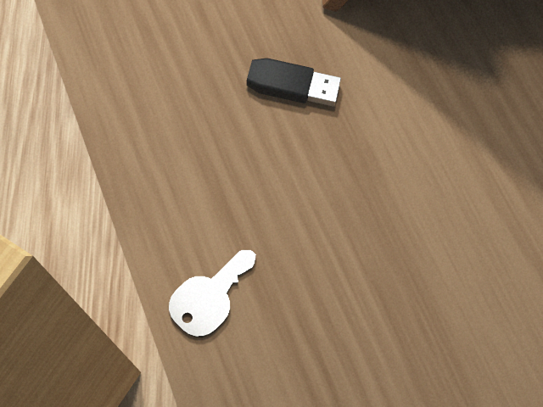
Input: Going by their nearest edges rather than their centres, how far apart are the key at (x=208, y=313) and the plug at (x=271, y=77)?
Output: ~7 centimeters
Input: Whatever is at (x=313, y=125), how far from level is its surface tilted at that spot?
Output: ~0°
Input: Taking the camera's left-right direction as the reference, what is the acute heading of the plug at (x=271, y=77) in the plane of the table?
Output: ~13°
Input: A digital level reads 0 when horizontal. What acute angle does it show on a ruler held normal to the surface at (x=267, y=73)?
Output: ~90°
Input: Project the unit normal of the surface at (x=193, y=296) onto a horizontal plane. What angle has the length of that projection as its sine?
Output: ~0°
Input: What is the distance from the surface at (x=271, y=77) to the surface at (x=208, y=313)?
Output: ~10 centimeters
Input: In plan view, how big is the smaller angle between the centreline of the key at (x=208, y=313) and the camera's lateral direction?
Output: ~46°
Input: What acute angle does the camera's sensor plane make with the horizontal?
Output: ~21°
